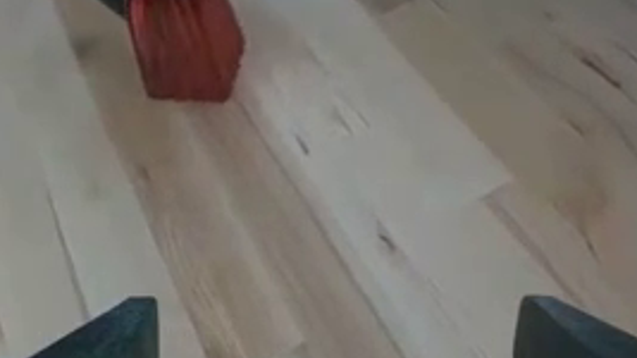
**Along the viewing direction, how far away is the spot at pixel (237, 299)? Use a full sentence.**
The distance between the camera and the spot at pixel (237, 299) comes out to 14.6 inches.

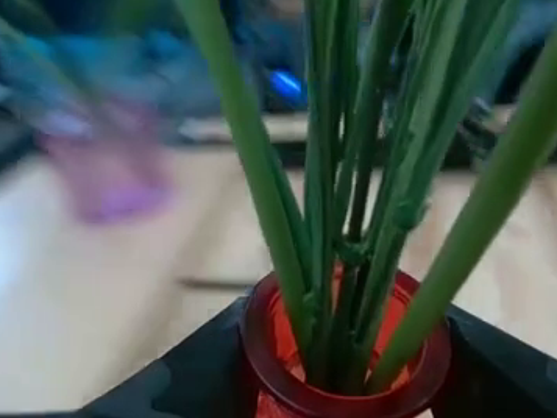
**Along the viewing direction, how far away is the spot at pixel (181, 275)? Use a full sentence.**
The distance between the camera and the spot at pixel (181, 275) comes out to 20.6 inches.

